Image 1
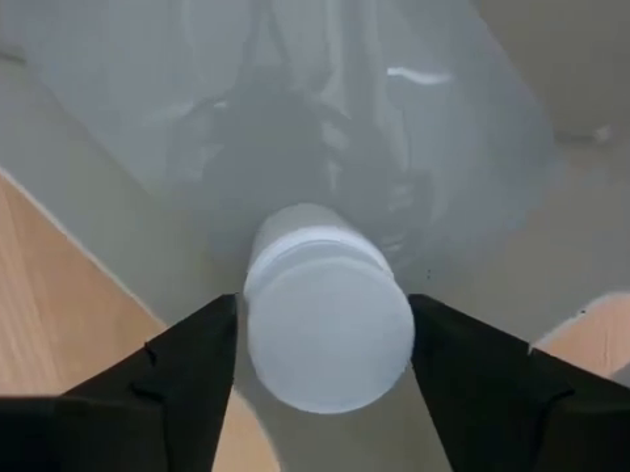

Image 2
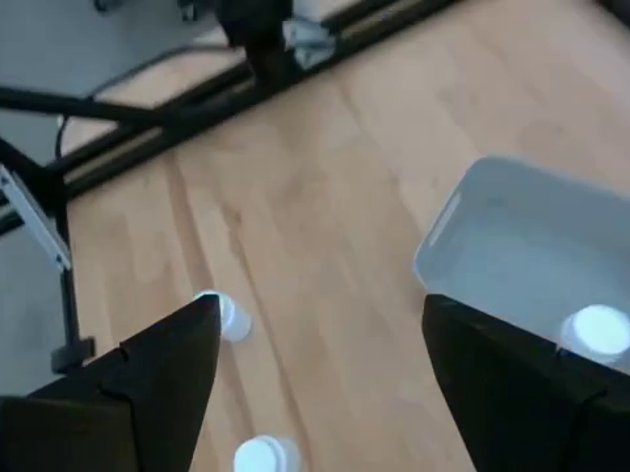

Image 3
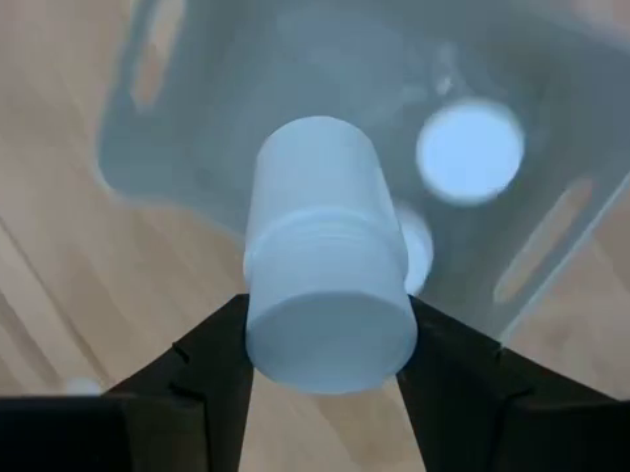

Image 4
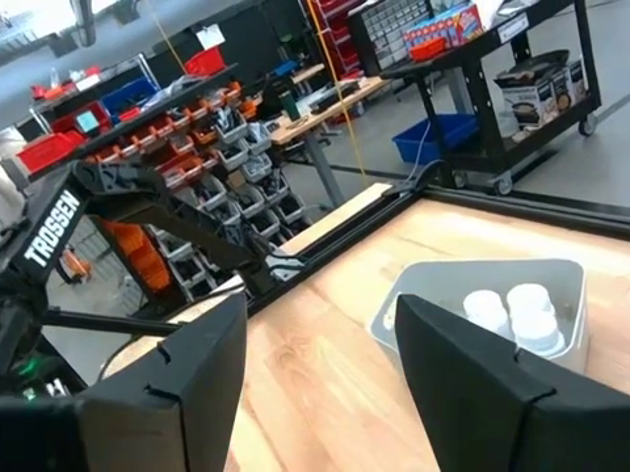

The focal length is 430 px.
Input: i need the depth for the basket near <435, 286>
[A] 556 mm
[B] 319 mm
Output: [A] 556 mm
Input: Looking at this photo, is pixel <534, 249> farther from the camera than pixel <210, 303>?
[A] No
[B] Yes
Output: [A] No
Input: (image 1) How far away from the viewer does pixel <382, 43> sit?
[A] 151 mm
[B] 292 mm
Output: [A] 151 mm
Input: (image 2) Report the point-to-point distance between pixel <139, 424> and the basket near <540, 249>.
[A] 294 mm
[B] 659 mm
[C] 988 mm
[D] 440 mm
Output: [D] 440 mm
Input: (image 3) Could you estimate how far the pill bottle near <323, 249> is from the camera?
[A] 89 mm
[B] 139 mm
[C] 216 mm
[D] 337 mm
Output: [A] 89 mm
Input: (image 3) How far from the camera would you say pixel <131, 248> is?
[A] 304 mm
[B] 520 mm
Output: [A] 304 mm
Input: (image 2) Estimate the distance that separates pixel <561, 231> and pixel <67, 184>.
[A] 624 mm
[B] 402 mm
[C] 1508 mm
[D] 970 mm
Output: [A] 624 mm
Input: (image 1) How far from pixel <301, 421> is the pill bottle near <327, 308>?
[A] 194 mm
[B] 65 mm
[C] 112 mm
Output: [C] 112 mm
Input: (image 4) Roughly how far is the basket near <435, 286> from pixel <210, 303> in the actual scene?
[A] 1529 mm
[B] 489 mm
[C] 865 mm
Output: [B] 489 mm
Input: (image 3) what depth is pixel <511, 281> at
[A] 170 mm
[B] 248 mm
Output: [B] 248 mm
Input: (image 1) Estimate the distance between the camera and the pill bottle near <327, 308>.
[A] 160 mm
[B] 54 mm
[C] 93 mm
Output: [C] 93 mm
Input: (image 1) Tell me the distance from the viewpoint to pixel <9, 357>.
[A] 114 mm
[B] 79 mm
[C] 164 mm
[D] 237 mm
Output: [C] 164 mm
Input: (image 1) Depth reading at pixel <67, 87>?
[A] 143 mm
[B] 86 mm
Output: [A] 143 mm
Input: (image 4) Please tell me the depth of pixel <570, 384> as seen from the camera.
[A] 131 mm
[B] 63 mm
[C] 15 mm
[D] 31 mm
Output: [B] 63 mm
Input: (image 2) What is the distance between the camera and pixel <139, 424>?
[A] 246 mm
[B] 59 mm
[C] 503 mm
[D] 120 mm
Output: [B] 59 mm
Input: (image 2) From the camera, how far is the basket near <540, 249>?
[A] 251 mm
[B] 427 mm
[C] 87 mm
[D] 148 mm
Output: [B] 427 mm
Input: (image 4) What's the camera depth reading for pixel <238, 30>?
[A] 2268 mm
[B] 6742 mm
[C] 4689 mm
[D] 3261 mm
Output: [C] 4689 mm
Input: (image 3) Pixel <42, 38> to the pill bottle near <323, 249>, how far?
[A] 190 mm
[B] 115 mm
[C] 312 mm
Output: [C] 312 mm
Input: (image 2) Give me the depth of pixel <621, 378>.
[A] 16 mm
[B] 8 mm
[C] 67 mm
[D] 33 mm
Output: [C] 67 mm
